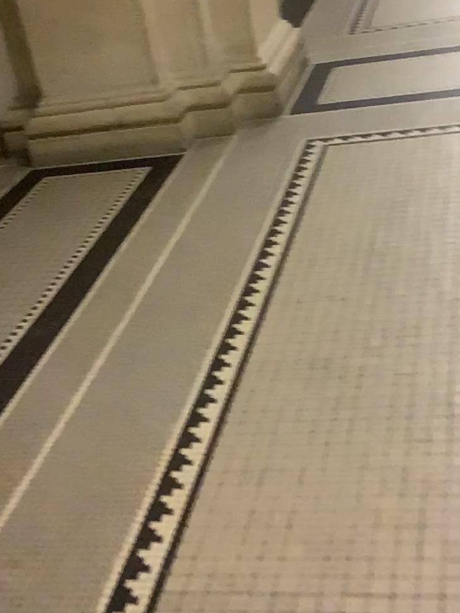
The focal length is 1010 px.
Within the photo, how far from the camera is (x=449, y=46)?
188 inches

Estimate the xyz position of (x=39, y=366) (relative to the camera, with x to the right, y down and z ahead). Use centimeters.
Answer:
(-53, 16, 284)

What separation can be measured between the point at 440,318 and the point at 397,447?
55 cm

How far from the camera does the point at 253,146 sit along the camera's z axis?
163 inches

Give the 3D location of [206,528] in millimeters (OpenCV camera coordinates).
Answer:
(-48, 454, 2109)

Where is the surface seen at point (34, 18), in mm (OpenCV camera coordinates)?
(-830, -1221, 4232)

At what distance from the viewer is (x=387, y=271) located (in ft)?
9.65

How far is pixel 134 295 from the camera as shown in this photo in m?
3.11

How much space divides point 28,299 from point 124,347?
0.54m

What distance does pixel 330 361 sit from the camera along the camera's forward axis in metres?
2.57

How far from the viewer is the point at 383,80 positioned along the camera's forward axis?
14.9 ft

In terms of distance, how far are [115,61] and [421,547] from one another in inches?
114

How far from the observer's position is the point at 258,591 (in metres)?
1.93

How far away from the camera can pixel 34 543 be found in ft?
7.12

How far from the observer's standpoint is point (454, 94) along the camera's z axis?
4242 mm
